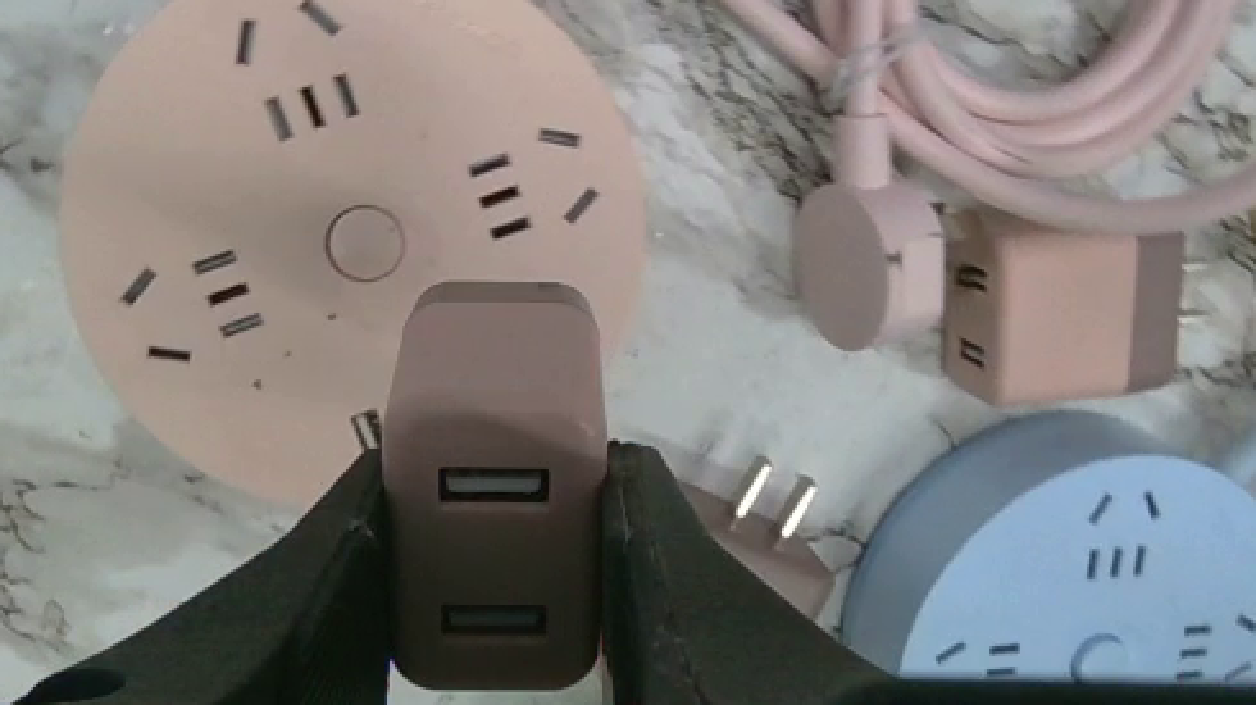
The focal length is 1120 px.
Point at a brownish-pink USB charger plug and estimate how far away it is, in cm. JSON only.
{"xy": [493, 375], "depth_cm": 12.8}
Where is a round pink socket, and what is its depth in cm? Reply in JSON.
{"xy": [306, 190], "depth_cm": 20.3}
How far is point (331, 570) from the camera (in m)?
0.10
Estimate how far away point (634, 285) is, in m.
0.22
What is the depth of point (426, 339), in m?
0.14
